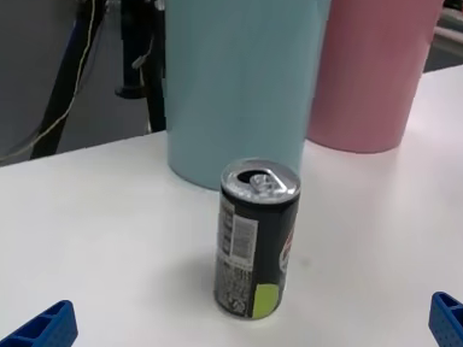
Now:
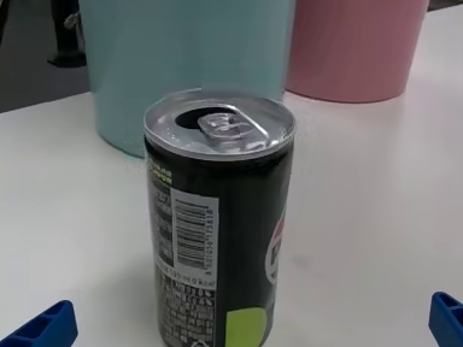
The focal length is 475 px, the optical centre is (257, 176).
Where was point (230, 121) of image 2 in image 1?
[266, 179]
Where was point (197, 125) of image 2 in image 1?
[248, 181]
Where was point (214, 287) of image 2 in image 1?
[251, 269]
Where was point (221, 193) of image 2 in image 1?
[259, 219]
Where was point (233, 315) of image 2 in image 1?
[260, 287]
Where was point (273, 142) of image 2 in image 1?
[288, 193]
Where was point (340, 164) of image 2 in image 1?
[340, 200]
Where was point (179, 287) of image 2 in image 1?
[231, 268]
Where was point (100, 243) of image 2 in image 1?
[175, 242]
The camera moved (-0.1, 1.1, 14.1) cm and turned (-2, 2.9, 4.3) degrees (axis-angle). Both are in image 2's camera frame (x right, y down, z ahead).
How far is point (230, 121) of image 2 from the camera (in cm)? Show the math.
Same point in image 1: (266, 179)
Lens distortion: small
Without the rotation = (266, 179) rotated by (2, -2.9, -4.3) degrees = (242, 163)
Disparity in y = 163 - 121 = 42 px
Pixels from centre = 163 - 176 = -13 px
Depth = (focal length * move down - pixels from centre * move ahead) / disparity = (475 * 1.1 - (-13) * 14.1) / 42 = (522.5 - (-183.3)) / 42 = 705.8 / 42 = 16.8 cm
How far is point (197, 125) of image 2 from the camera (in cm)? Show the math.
Same point in image 1: (248, 181)
Lens distortion: small
Without the rotation = (248, 181) rotated by (2, -2.9, -4.3) degrees = (224, 166)
Disparity in y = 166 - 125 = 41 px
Pixels from centre = 166 - 176 = -10 px
Depth = (focal length * move down - pixels from centre * move ahead) / disparity = (475 * 1.1 - (-10) * 14.1) / 41 = (522.5 - (-141)) / 41 = 663.5 / 41 = 16.2 cm
